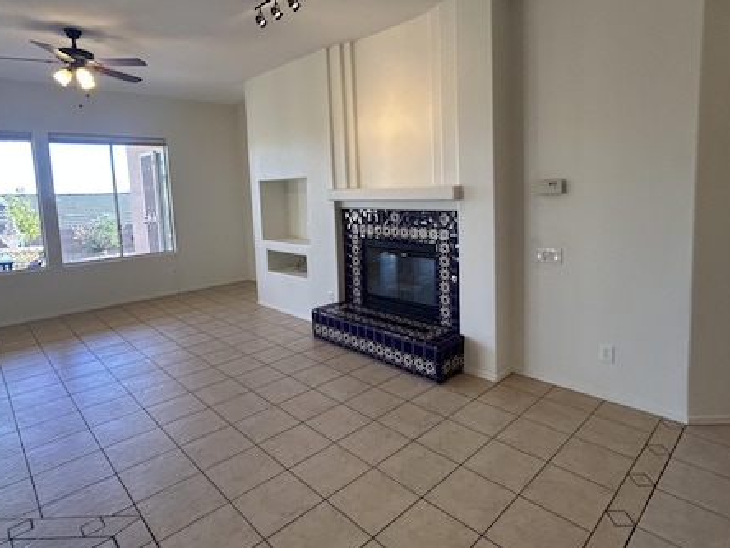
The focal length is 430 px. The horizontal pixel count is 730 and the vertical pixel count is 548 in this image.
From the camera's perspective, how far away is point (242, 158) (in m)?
7.29

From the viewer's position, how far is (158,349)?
4.49 metres

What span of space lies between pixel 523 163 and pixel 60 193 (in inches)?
228

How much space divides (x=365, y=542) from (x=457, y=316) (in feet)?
6.57

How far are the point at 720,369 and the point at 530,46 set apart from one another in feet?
8.12

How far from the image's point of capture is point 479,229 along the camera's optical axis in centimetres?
328

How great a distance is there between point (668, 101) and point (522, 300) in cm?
166

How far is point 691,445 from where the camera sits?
8.31 feet

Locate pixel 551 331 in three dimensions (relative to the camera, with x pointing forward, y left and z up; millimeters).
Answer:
(3278, -1421, -418)

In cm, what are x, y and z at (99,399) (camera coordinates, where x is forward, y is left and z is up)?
(351, 207, -95)

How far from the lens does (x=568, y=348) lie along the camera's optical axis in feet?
10.5

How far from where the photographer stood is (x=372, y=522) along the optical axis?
83.6 inches

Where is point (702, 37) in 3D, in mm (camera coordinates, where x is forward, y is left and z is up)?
(2307, -1946, 1367)

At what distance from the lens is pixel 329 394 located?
11.1 feet

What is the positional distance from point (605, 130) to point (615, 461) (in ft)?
6.61

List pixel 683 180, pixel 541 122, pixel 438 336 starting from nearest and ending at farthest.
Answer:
pixel 683 180 < pixel 541 122 < pixel 438 336

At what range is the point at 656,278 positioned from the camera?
2.72m

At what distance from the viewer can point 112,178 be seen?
6.11 m

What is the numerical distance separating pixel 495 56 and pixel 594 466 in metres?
2.69

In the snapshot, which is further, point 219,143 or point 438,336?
point 219,143

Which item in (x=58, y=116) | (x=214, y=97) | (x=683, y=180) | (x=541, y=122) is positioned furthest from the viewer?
(x=214, y=97)

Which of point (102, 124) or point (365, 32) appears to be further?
point (102, 124)

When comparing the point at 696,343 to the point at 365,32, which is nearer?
the point at 696,343
